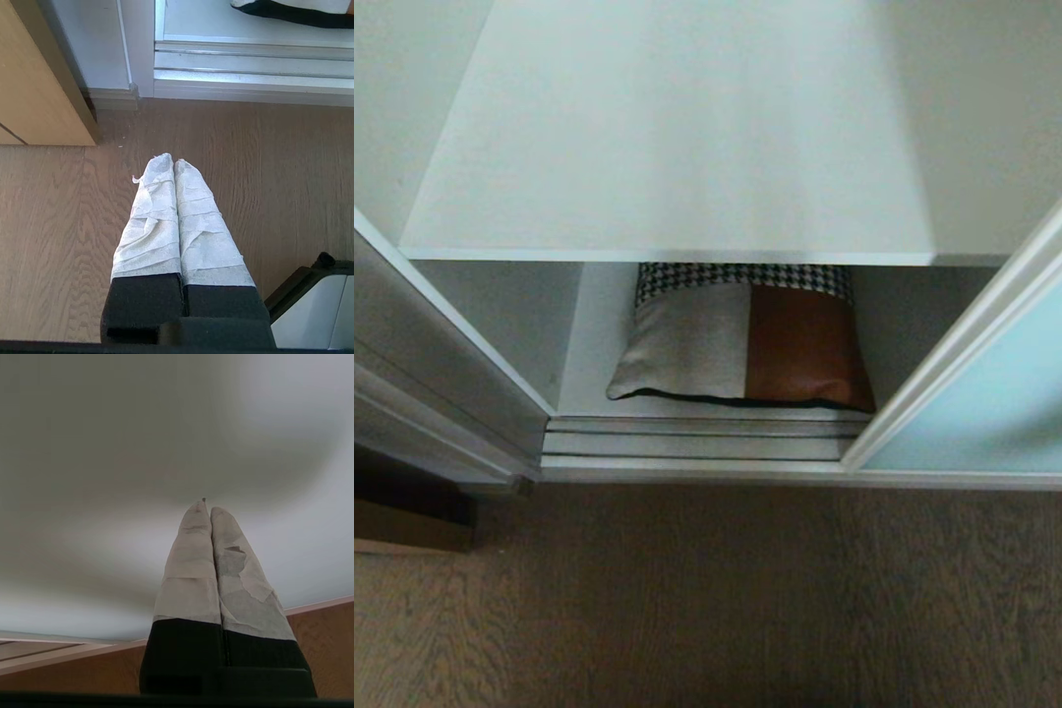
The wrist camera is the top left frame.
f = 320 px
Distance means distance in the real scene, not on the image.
Q: How much distance lies between point (192,75) and point (110,224), point to point?
A: 36.7cm
Q: Tell me if point (264,56) is nearer to the camera than 200cm. Return a boolean.
A: True
Q: how far between point (42,21) and point (119,182)
A: 41.1cm
Q: How far from the camera would you say point (192,75) is?
A: 70.2cm
